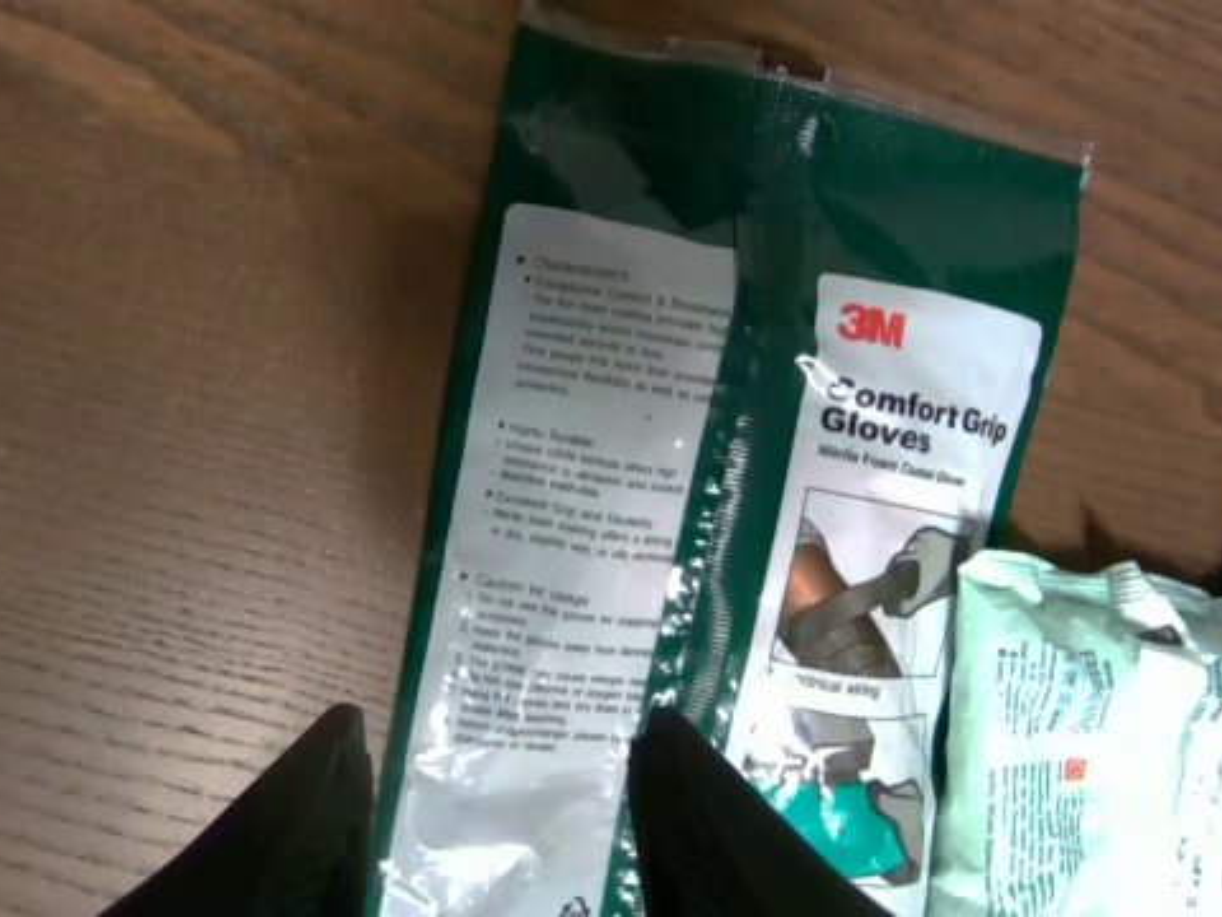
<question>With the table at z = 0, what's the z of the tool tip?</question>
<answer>3.7 inches.</answer>
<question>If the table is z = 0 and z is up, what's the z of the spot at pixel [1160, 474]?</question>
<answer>0.0 inches.</answer>
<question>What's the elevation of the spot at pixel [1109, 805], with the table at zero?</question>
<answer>0.8 inches.</answer>
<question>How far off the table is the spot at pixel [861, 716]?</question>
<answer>0.6 inches.</answer>
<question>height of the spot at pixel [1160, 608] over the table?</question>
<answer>0.7 inches.</answer>
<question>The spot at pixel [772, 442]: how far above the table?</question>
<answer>0.6 inches.</answer>
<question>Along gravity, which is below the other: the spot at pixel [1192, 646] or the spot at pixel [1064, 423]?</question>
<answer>The spot at pixel [1064, 423].</answer>
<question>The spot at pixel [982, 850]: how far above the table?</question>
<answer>0.7 inches.</answer>
